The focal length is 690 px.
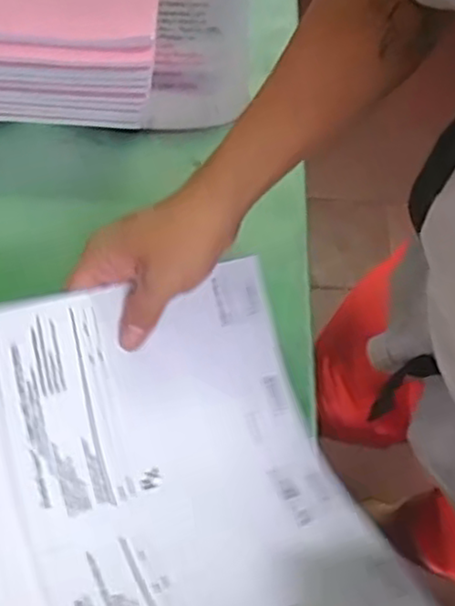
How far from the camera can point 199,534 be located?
1.469ft

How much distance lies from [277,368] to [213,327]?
0.209ft

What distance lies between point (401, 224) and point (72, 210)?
99.7 centimetres

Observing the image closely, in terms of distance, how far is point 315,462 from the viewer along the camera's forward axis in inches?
20.65

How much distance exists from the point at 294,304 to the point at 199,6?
330 millimetres

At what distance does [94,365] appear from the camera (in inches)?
17.13

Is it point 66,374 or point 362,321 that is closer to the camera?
point 66,374

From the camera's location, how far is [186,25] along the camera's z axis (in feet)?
2.194

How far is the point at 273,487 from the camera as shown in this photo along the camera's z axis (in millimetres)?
494

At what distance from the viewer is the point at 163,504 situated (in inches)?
17.60

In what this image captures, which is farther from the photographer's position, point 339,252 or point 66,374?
point 339,252

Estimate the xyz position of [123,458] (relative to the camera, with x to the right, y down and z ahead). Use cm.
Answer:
(-6.5, 9.4, 44.1)

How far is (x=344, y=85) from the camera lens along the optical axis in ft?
1.318

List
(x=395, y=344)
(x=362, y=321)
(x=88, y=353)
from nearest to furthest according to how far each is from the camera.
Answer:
(x=88, y=353), (x=395, y=344), (x=362, y=321)

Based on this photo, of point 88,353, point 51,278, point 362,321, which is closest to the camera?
point 88,353

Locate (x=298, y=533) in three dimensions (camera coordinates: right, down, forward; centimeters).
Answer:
(4.5, 14.7, 47.9)

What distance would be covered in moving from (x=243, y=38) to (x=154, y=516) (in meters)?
0.464

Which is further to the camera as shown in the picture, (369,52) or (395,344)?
(395,344)

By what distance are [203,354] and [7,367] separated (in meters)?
0.141

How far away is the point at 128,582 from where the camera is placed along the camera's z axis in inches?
16.22

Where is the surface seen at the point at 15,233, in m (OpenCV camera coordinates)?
(-0.184, -0.062, 0.585)

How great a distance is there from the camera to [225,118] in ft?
2.104

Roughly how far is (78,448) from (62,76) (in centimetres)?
31.2
